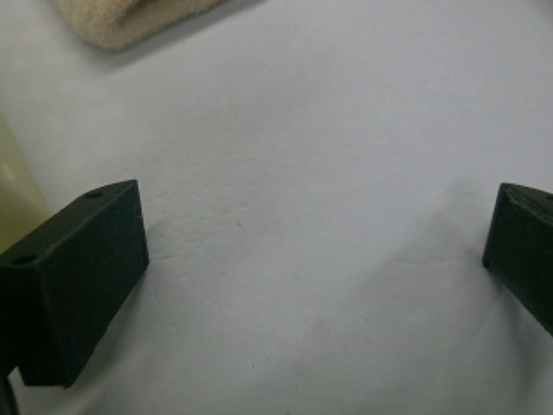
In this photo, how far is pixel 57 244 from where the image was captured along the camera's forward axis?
0.063 metres

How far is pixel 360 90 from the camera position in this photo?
0.407 feet

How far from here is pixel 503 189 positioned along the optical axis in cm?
8.1

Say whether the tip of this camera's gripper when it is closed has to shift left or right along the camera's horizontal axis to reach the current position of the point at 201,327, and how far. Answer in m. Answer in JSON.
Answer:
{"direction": "left", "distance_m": 0.033}

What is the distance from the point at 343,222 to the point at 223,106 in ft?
0.178

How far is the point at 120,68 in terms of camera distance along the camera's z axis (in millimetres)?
130

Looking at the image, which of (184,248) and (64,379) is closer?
(64,379)

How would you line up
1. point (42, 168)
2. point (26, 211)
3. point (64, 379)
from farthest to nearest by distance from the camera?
point (42, 168) → point (26, 211) → point (64, 379)

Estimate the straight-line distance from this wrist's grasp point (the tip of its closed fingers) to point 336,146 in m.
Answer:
0.022

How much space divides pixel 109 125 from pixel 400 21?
10.9 cm

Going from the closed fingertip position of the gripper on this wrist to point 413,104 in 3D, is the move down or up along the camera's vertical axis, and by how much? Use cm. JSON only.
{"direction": "up", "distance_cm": 3.6}

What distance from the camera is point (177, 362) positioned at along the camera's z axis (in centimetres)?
9.0

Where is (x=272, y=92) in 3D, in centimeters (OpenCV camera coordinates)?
(-0.1, -3.8, 12.4)

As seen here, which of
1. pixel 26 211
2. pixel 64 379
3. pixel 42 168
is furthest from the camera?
pixel 42 168

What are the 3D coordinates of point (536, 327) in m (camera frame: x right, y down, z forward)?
(0.065, 0.030, 0.091)

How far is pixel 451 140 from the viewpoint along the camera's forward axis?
0.115m

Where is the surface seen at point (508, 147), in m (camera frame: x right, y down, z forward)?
(0.073, -0.019, 0.114)

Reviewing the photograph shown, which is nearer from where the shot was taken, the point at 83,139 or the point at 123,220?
the point at 123,220

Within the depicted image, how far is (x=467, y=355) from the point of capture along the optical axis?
0.089m

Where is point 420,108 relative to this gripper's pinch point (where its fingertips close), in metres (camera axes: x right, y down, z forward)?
(0.033, -0.035, 0.010)

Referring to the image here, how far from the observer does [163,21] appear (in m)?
0.132

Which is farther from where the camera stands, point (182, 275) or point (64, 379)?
point (182, 275)

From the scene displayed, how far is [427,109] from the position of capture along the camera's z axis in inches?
4.73

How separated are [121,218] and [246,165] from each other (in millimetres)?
43

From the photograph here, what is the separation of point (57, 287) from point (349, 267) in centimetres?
6.6

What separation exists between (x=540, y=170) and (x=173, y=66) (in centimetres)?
12.3

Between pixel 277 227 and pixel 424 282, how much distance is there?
0.137ft
